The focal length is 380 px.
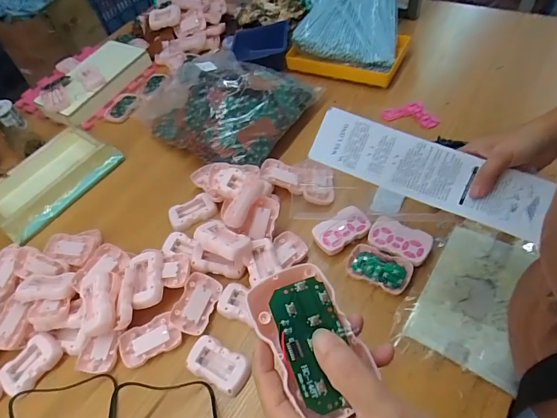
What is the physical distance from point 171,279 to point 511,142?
48.4 centimetres

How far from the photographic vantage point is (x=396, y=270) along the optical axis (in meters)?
0.56

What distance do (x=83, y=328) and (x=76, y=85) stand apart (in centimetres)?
60.0

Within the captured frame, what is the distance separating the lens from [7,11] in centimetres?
151.9

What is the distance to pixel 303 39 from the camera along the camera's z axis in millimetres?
897

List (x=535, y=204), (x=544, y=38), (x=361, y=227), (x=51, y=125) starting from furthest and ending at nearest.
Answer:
(x=51, y=125) > (x=544, y=38) > (x=361, y=227) > (x=535, y=204)

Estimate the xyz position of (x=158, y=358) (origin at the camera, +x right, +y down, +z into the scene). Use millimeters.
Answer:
(-172, 213, 534)

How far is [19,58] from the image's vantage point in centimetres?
169.5

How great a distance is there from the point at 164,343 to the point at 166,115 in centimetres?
49.8

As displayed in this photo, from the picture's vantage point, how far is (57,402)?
0.51m

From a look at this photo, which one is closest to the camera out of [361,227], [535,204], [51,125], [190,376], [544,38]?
[535,204]

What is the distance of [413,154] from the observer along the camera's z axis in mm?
479

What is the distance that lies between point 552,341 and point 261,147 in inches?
19.90

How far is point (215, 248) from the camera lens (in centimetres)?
56.6

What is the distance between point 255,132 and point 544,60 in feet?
1.95

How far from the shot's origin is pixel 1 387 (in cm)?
52.6

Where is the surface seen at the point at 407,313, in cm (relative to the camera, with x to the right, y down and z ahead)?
(17.9, 14.5, 53.8)

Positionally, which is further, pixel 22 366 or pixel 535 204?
pixel 22 366

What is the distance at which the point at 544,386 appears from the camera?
36.4 cm

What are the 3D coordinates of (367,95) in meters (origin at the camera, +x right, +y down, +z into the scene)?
(0.191, -0.244, 0.829)

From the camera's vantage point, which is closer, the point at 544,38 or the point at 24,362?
the point at 24,362

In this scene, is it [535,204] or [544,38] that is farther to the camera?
[544,38]
